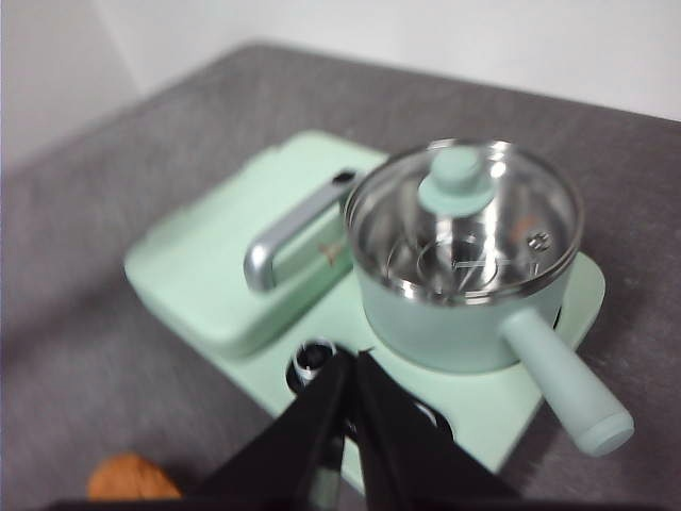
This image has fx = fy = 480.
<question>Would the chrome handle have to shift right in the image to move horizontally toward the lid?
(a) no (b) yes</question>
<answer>(b)</answer>
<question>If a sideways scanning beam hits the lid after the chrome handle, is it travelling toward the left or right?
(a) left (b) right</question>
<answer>(b)</answer>
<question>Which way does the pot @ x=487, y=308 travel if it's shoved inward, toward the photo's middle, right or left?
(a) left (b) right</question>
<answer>(a)</answer>
